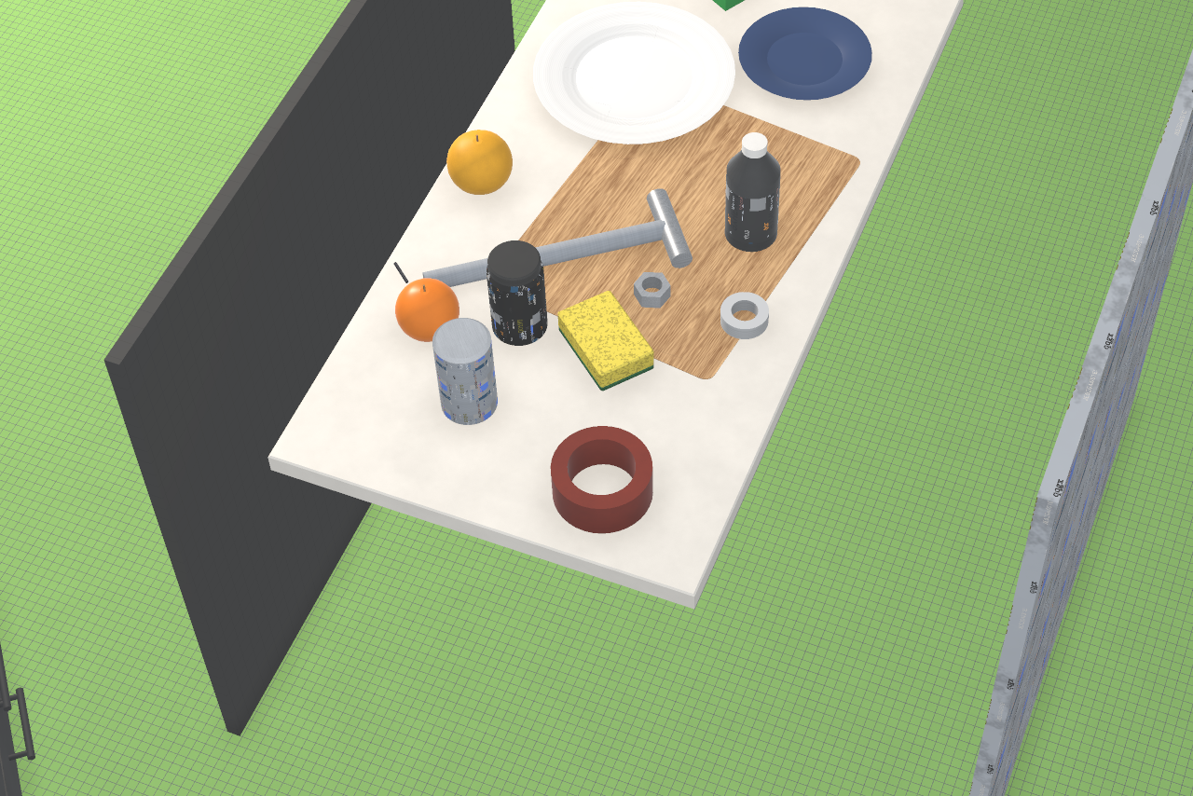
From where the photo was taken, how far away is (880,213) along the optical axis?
372.3 centimetres

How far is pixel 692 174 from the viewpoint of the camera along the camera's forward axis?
276.4cm

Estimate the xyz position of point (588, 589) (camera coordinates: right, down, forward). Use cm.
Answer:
(-1.2, 28.6, 328.4)

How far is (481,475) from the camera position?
2.492m

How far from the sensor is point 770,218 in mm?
2646

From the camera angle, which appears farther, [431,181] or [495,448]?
[431,181]

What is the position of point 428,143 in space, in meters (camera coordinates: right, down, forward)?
(-0.243, -0.368, 3.174)

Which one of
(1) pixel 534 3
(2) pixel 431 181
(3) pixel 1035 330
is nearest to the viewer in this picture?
(2) pixel 431 181

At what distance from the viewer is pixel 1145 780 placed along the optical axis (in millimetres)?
3066

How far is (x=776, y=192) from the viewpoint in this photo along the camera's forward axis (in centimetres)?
262.1

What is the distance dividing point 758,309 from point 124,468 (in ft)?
4.178

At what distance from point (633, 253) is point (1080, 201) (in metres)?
1.306

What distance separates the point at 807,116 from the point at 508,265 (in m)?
0.522

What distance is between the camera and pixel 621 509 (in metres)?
2.409

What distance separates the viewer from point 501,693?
3180mm

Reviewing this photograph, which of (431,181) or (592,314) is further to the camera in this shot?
(431,181)

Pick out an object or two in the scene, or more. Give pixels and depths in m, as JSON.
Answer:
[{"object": "can", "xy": [465, 371], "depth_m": 2.452}, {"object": "nut", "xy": [651, 282], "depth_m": 2.645}]

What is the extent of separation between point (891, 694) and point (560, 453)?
925mm
